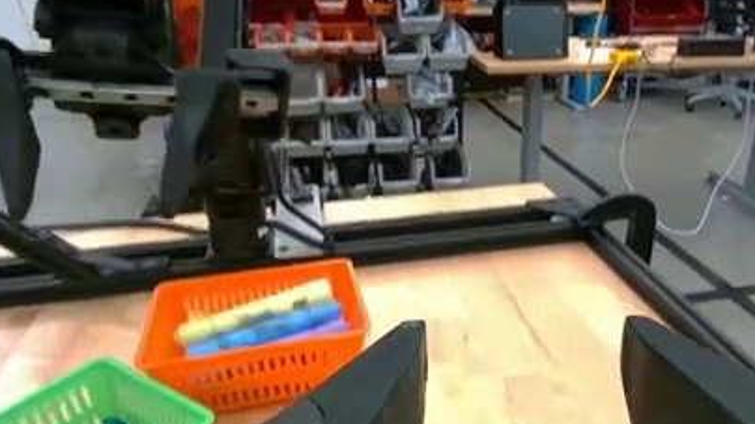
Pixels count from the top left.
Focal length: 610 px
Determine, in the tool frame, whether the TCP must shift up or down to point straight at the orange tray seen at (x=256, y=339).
down

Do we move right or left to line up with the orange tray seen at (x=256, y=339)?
left

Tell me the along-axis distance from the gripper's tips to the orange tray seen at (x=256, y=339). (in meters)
0.284

